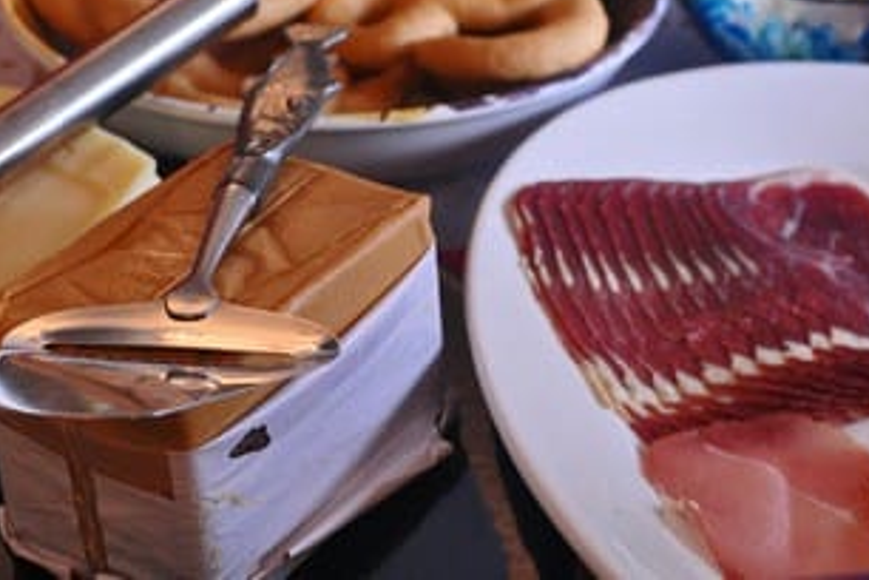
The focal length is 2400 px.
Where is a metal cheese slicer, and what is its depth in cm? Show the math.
Location: (191, 311)
Edge pixels: (89, 416), (342, 35)
Size in the image = sqrt((342 - 89)^2 + (416 - 35)^2) = 457 px
True size ≈ 12.4 cm
Distance = focal length * true size / size in the image = 2400 * 12.4 / 457 = 65.1 cm
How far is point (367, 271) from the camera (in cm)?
67.4
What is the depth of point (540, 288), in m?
0.74
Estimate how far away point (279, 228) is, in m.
0.69
